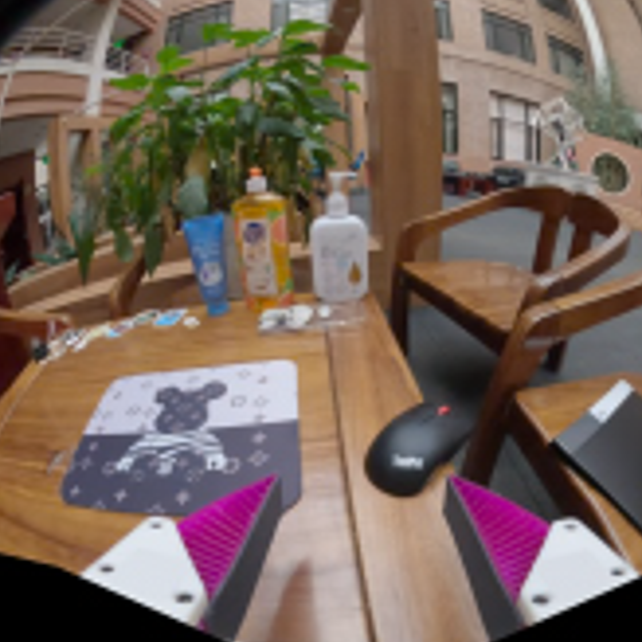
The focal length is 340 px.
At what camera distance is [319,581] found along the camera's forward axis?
0.171 metres

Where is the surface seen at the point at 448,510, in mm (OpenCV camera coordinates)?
(56, 86, 130)

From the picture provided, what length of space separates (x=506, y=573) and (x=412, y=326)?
1.632 m

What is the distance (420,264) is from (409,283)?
0.316 feet

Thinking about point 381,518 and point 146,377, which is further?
point 146,377

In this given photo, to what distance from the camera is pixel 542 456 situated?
17.13 inches

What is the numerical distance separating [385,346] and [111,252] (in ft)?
7.134

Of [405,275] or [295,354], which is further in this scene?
[405,275]

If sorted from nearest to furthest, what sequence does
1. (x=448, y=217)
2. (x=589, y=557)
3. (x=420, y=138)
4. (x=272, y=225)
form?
(x=589, y=557) < (x=272, y=225) < (x=448, y=217) < (x=420, y=138)

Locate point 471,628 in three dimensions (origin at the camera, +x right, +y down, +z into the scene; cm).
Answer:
(8.1, 17.6, 11.9)

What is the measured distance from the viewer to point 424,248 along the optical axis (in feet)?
5.287

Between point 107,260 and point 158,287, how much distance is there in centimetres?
76.0

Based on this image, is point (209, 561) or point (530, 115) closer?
point (209, 561)

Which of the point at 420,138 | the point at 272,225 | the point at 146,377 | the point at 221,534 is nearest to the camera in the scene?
the point at 221,534

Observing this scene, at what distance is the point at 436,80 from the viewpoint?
122.7 cm

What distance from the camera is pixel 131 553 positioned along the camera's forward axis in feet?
0.240

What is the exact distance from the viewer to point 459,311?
905mm

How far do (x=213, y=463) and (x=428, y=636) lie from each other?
21.8 centimetres

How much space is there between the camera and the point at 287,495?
235mm

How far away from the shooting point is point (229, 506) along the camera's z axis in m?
0.120

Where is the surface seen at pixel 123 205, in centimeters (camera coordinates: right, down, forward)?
(-66.6, -39.7, 95.0)

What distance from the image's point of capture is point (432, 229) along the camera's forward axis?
115.6 centimetres

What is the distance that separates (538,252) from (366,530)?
1308 millimetres
